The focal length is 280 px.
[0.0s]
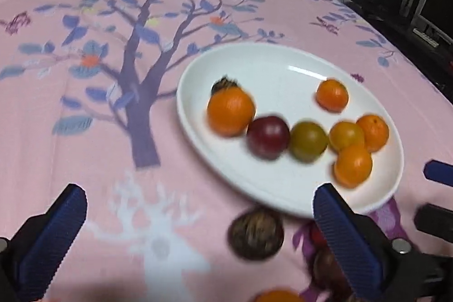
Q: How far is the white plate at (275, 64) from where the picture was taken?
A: 36.4 cm
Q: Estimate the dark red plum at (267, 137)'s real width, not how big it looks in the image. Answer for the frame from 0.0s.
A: 3.8 cm
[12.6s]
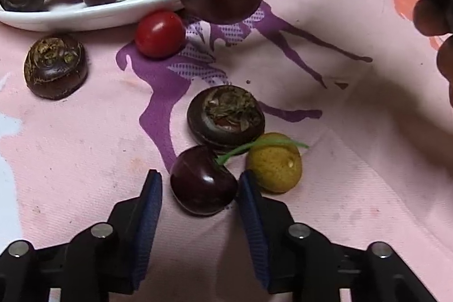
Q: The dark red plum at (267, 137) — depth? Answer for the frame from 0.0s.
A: 23.1 cm
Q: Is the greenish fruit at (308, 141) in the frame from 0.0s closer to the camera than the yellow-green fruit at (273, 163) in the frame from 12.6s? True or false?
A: false
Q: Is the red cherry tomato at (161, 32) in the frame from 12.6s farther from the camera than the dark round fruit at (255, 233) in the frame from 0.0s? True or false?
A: false
